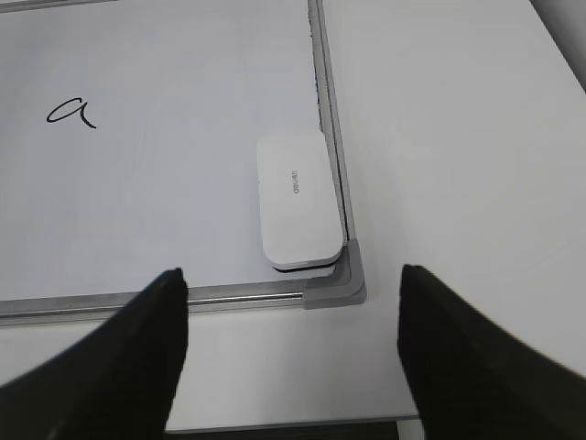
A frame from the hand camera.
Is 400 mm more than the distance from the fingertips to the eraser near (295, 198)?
yes

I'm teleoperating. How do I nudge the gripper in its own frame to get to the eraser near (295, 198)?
right by 7 mm, down by 68 mm, forward by 220 mm

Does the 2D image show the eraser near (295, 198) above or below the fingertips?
above

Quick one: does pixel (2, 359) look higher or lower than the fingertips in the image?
lower

